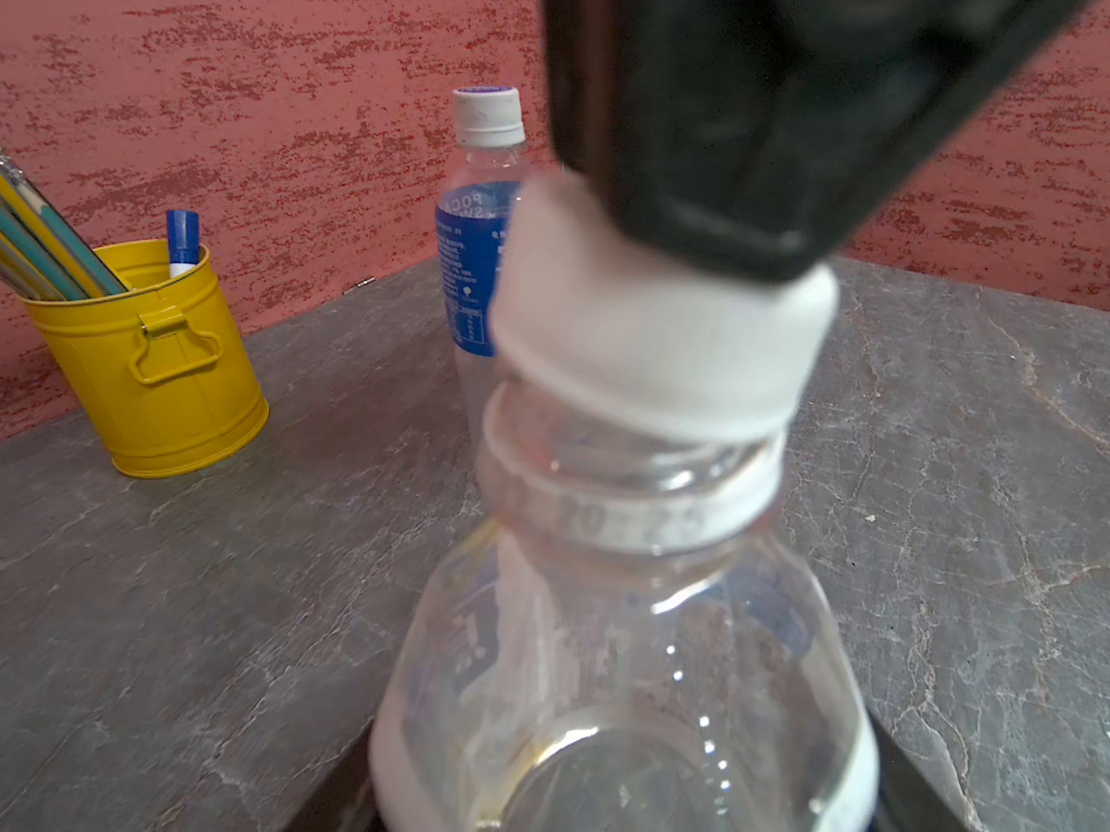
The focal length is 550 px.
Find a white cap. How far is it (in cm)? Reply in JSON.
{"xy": [486, 110], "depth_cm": 24.3}
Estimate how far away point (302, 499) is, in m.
0.333
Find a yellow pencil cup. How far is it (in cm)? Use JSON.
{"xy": [148, 347], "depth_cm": 31.1}
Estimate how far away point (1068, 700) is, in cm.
23.7
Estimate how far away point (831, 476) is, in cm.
35.0
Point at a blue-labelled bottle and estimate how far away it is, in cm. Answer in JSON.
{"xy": [486, 171], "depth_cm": 25.8}
